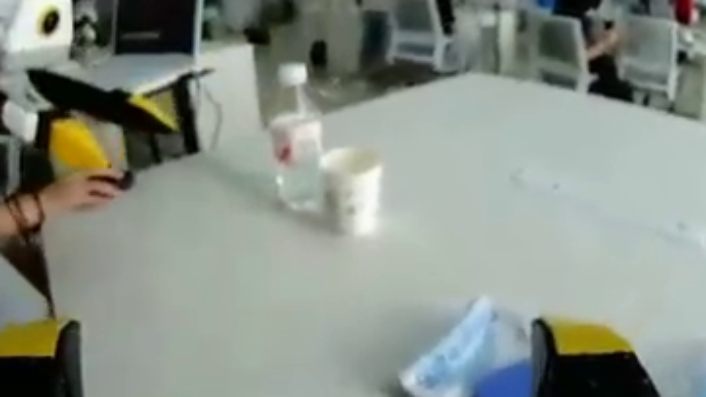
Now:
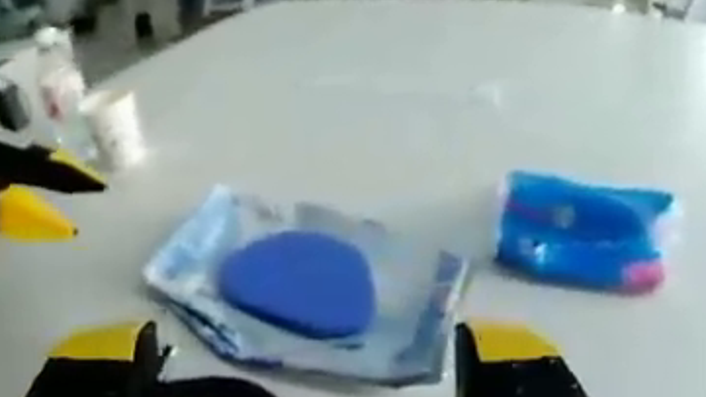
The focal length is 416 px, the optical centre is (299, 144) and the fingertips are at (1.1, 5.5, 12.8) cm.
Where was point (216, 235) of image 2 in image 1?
[473, 349]
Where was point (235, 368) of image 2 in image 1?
out of view
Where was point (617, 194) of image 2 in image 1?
out of view
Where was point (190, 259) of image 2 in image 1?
[448, 370]
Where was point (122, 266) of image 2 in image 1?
[365, 357]
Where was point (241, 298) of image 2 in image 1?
out of view
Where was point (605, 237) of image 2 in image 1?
out of view
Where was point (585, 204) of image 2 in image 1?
out of view
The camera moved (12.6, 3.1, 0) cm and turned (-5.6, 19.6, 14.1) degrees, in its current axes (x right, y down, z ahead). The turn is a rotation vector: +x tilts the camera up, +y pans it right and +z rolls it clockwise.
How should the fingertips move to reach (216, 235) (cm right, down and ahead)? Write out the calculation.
In image 1: (473, 349)
Lens distortion: too large to triangulate
Depth: about 30.9 cm
Right of the camera: about -6.4 cm
Down from the camera: about 7.0 cm
Offset = (right, down, depth) - fingertips = (-6.4, 7.0, 30.9) - (1.1, 5.5, 12.8) = (-7.5, 1.5, 18.1) cm
Is that point where the fingertips would close? no
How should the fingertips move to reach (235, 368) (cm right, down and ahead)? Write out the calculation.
In image 1: out of view, so can't triangulate
Depth: about 21.9 cm
Right of the camera: about -3.8 cm
Down from the camera: about 13.3 cm
Offset = (right, down, depth) - fingertips = (-3.8, 13.3, 21.9) - (1.1, 5.5, 12.8) = (-4.9, 7.8, 9.1) cm
Is that point where the fingertips would close? no
